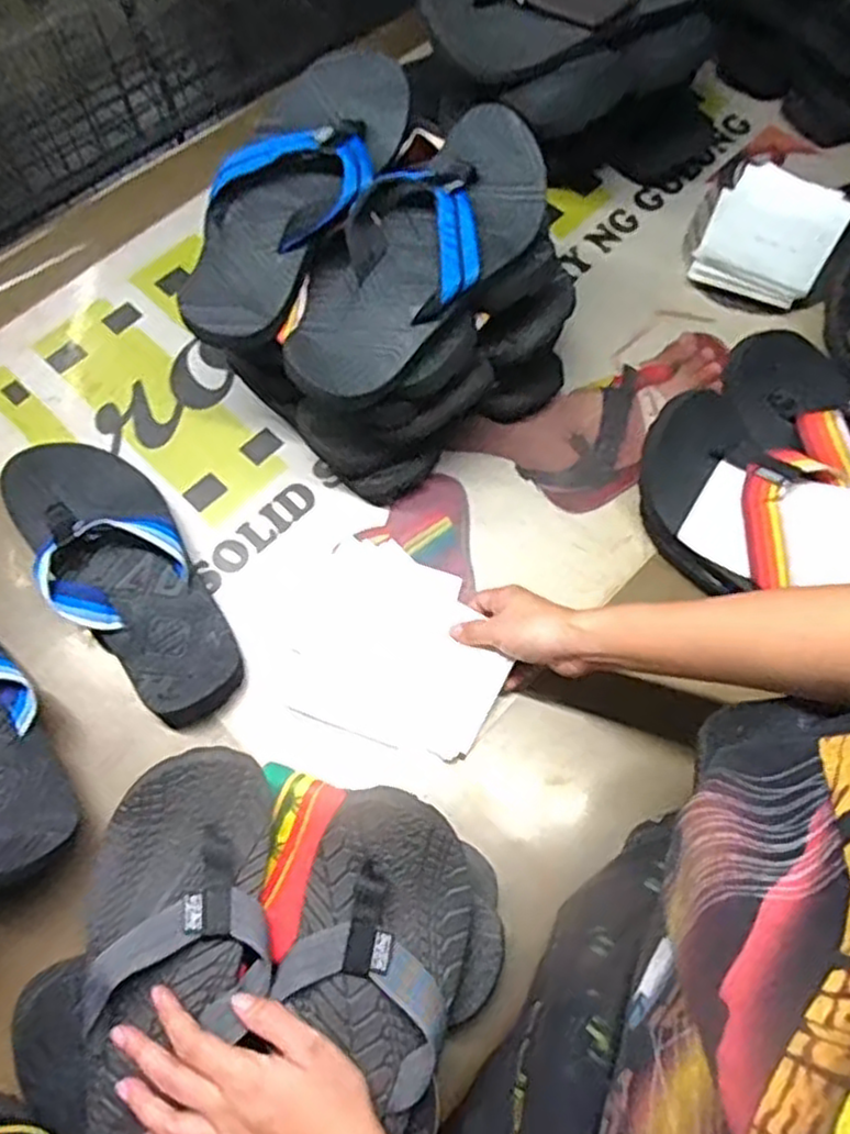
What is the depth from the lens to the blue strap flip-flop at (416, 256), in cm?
57.0
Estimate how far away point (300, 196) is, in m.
0.56
